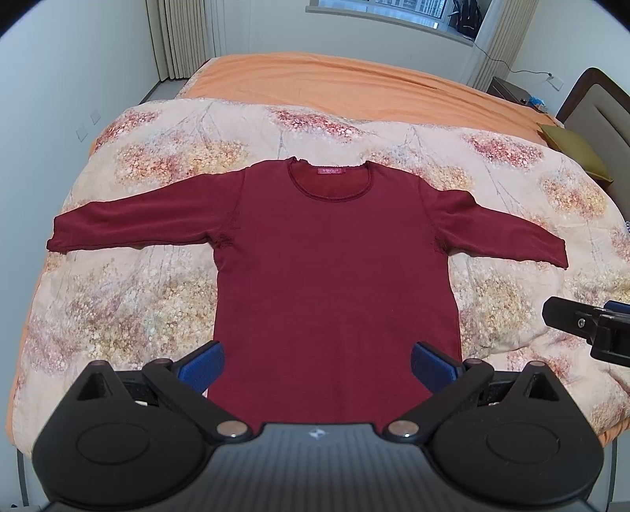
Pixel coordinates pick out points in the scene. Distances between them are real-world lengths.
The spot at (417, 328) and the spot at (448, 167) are 17.4in apart.
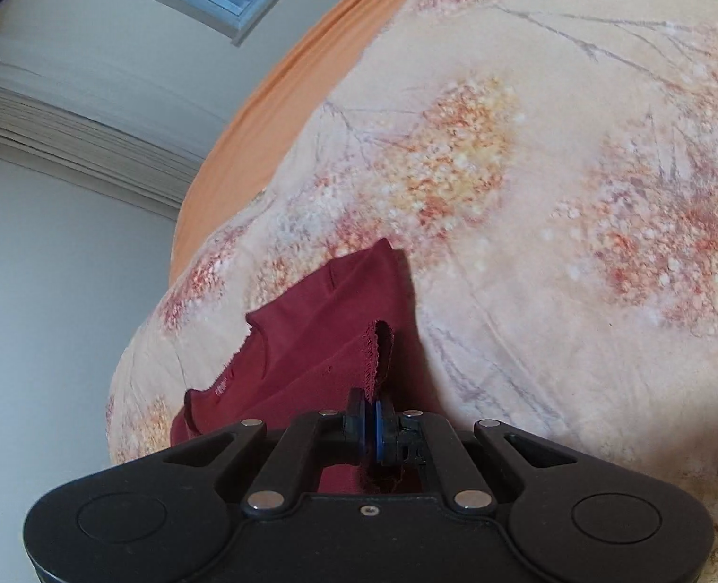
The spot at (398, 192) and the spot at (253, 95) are 38.3in apart.
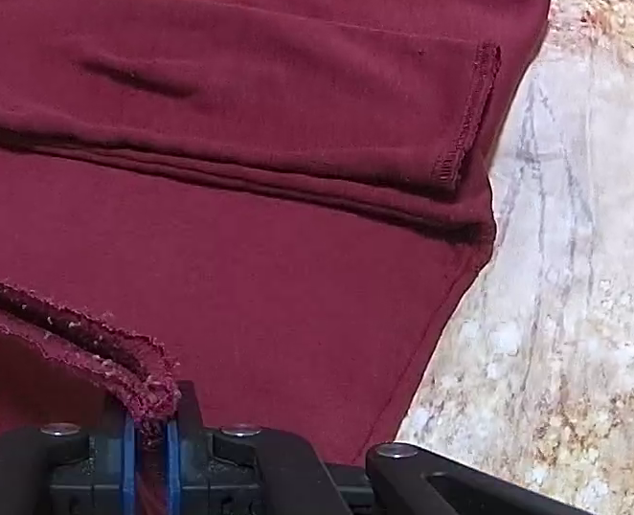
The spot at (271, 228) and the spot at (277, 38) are 4.6in apart.
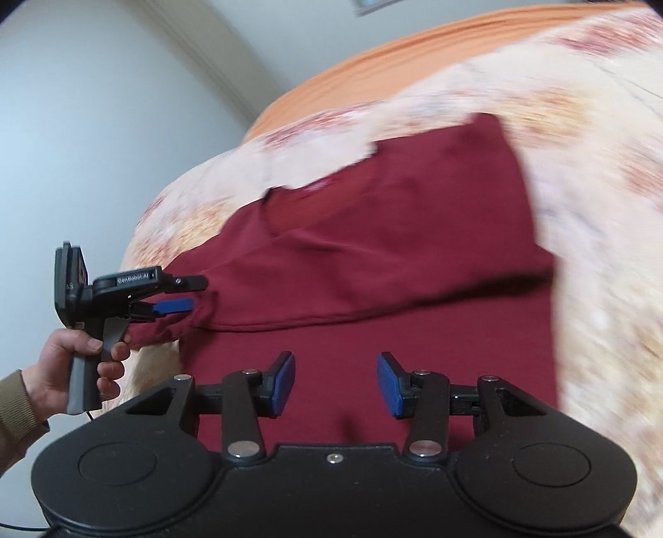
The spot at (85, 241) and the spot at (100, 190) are 11.6in apart.
